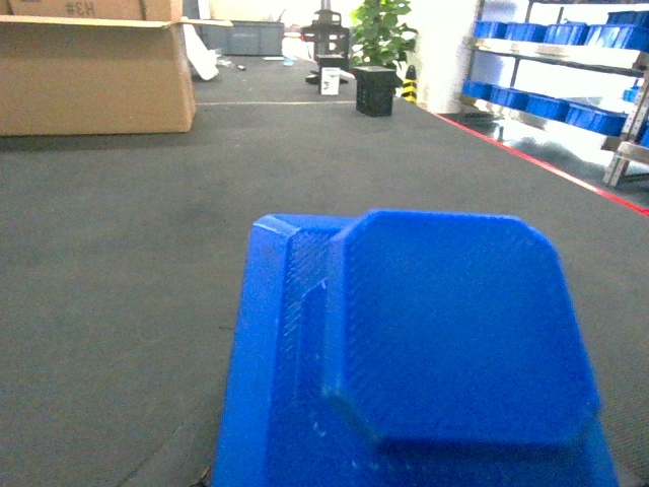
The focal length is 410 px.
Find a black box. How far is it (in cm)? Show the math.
Pixel: (375, 80)
Endpoints: (375, 66), (375, 116)
Size in pixels = 116 - 66 = 50 px
Actual size ~ 14.8 cm
Depth = focal length * actual size / size in pixels = 410 * 14.8 / 50 = 121.4 cm
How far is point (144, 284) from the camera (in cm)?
48.1
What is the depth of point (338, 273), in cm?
6.6
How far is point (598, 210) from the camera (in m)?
0.73
